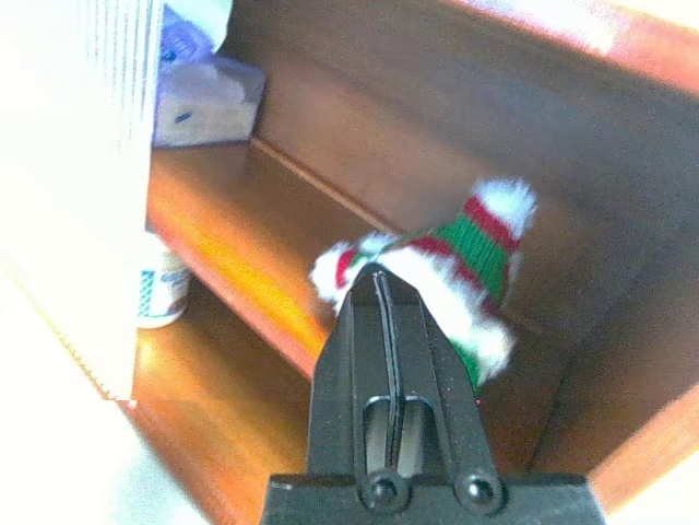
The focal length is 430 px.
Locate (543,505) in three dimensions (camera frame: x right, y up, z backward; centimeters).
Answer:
(2.9, -3.5, -6.1)

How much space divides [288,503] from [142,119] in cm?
20.8

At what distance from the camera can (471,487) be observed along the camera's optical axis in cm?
6.2

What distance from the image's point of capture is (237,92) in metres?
0.386

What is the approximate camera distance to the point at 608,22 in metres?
0.095

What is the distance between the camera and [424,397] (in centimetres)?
7.1

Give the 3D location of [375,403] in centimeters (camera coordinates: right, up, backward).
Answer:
(0.5, -2.4, -7.1)

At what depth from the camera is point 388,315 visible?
8.6 cm

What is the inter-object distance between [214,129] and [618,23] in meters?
0.351

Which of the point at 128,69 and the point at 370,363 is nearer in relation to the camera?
the point at 370,363

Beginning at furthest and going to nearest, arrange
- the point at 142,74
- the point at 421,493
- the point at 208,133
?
the point at 208,133 → the point at 142,74 → the point at 421,493

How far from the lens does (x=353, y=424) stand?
0.068 meters

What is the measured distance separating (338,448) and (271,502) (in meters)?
0.012

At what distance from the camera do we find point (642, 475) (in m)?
0.114

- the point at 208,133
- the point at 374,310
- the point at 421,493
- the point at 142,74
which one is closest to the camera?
the point at 421,493

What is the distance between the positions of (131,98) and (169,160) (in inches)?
5.28

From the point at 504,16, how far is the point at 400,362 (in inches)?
3.66

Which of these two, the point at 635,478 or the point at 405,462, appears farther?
the point at 635,478

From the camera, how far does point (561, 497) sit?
62mm

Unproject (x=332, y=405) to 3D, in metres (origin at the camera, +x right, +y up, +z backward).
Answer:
(-0.002, -0.024, -0.072)

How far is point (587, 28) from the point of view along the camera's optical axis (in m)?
0.098
